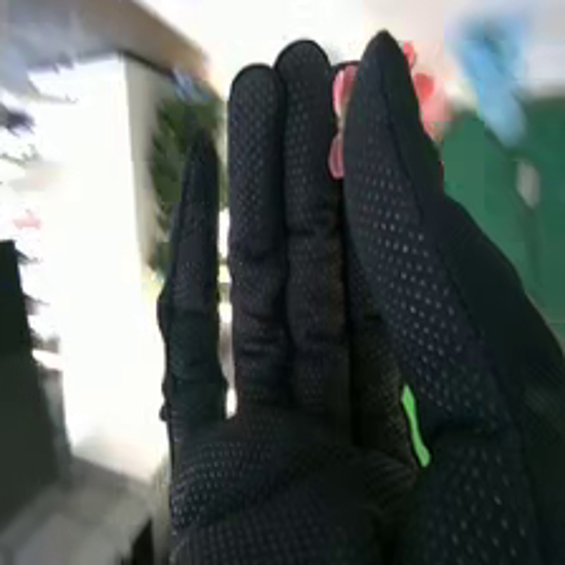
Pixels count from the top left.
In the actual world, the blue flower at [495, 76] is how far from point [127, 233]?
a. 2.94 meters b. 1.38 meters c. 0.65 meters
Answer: a
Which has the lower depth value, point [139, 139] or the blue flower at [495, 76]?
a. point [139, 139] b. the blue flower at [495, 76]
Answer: b
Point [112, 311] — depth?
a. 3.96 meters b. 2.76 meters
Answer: b
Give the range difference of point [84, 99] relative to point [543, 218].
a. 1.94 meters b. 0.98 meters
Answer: a
